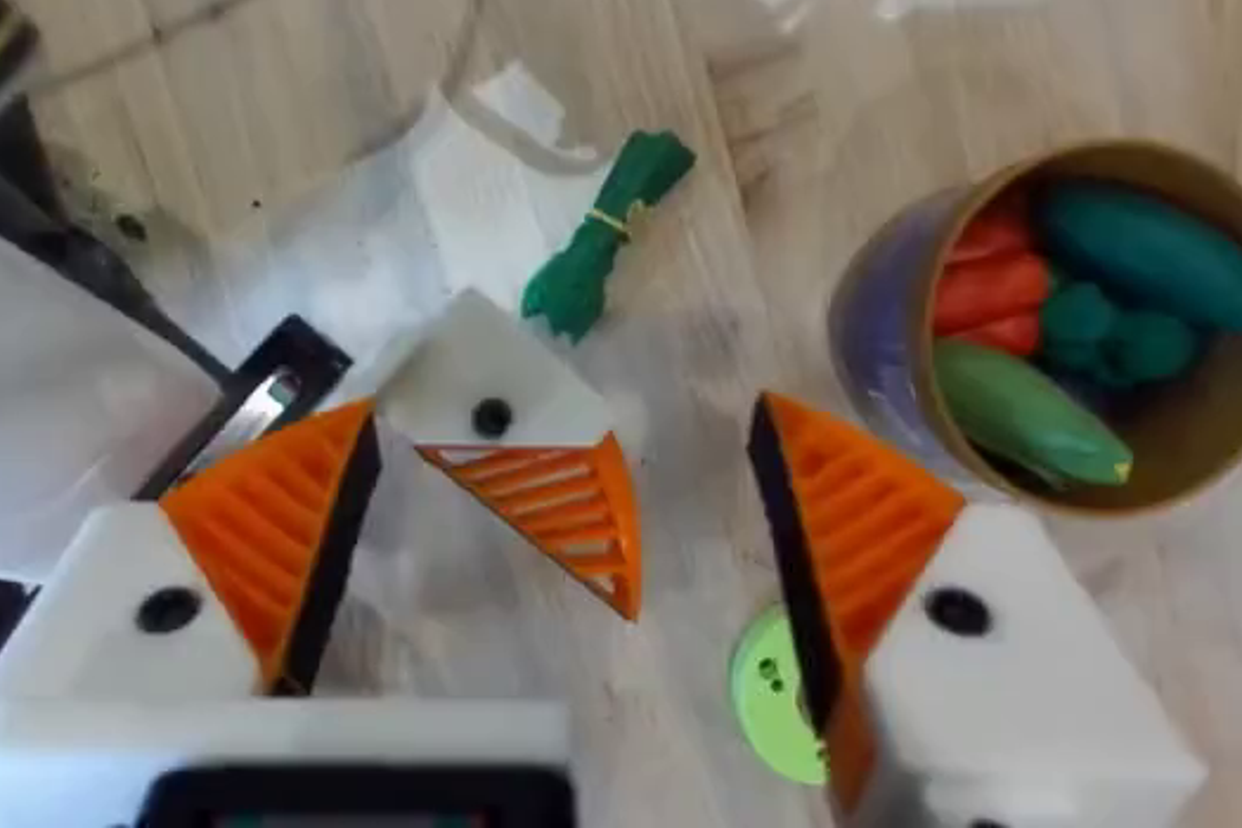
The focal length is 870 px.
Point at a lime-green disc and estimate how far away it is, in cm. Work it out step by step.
Pixel: (767, 670)
Edges: (750, 627), (793, 780)
Size in the image = √((793 − 750)² + (780 − 627)²) = 159 px
Actual size ≈ 7.3 cm
Distance from the camera = focal length × actual size / size in the image = 870 × 7.3 / 159 = 39.9 cm
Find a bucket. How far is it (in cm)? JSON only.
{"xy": [1202, 415], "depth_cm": 33.6}
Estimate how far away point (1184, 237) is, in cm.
31.8
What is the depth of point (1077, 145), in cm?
30.0
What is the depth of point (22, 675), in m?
0.11
